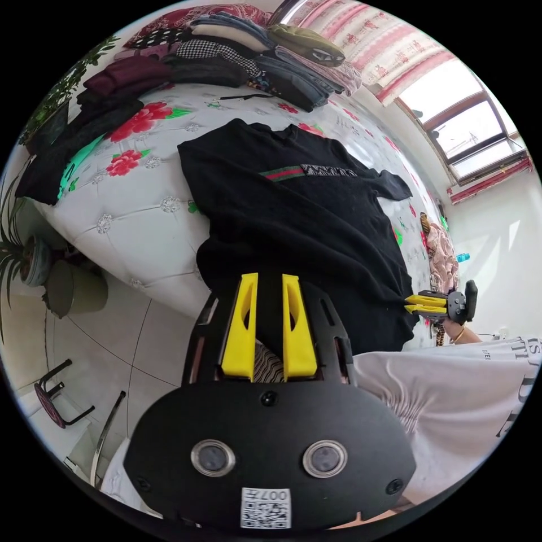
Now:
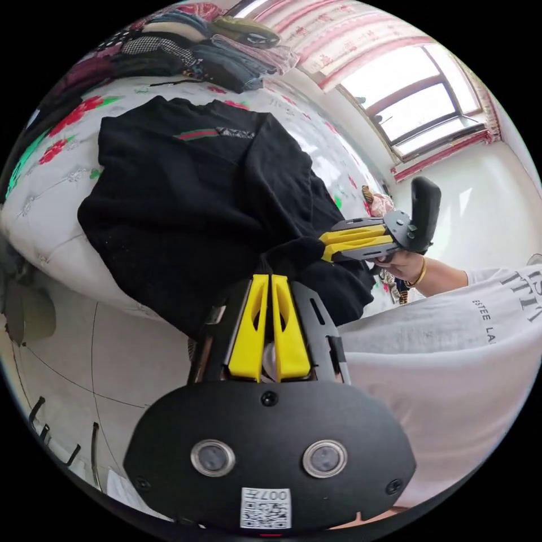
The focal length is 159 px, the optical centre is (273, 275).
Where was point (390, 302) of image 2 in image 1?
[428, 337]
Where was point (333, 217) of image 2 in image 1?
[394, 258]
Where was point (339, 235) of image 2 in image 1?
moved
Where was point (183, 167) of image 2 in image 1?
[281, 216]
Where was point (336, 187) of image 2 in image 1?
[398, 220]
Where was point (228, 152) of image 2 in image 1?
[314, 195]
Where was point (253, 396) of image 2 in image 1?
on the gripper
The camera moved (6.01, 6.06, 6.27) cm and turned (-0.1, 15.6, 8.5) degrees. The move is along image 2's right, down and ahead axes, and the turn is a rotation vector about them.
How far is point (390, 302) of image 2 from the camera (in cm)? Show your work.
Match in image 1: (428, 337)
Lens distortion: too large to triangulate
Estimated depth ≈ 56.4 cm
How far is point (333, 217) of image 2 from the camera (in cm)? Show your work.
Match in image 1: (394, 258)
Lens distortion: too large to triangulate
Estimated depth ≈ 37.7 cm
